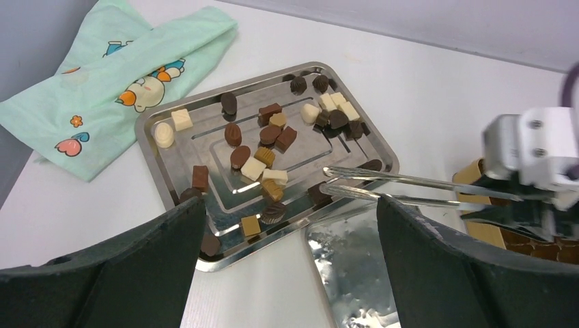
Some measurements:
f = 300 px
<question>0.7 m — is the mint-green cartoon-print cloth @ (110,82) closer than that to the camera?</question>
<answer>yes</answer>
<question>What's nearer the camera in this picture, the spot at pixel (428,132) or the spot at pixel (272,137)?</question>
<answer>spot at pixel (272,137)</answer>
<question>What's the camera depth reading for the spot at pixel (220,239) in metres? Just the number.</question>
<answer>0.380</answer>
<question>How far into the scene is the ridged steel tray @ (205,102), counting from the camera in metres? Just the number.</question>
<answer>0.465</answer>
